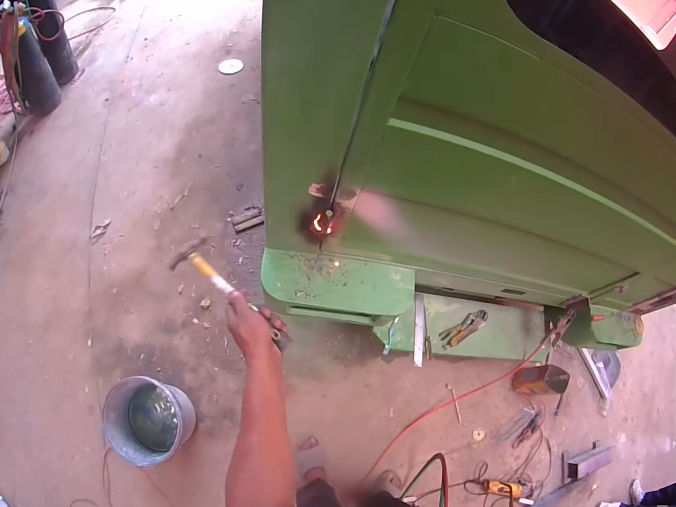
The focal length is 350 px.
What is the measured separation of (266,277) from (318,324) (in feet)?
2.164

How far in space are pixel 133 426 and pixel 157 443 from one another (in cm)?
12.0

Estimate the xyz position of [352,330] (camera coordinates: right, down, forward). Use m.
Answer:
(0.060, 0.321, 1.418)

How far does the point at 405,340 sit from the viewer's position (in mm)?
1089

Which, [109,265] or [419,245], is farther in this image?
[109,265]

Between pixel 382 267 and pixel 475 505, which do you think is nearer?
pixel 382 267

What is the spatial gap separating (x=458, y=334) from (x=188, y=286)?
111.8cm

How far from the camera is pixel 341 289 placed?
2.719ft

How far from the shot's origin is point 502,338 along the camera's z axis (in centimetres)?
111.8

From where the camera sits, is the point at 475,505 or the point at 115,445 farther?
the point at 475,505

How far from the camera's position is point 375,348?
1459mm

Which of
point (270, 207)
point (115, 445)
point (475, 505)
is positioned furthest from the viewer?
point (475, 505)

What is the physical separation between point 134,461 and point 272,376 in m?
0.866

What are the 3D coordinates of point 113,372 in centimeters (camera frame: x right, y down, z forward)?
(-98.8, 48.5, 120.7)

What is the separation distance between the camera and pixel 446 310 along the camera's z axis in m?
1.137

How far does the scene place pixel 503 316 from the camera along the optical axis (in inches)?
45.44

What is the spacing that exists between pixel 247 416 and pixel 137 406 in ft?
3.253

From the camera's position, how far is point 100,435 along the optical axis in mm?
1067

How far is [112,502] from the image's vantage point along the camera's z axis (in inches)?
37.35

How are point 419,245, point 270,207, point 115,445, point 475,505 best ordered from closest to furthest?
point 270,207, point 419,245, point 115,445, point 475,505

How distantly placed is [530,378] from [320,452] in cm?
99.1

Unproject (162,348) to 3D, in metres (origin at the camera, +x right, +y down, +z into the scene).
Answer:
(-0.748, 0.382, 1.287)

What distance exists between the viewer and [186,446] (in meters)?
1.120
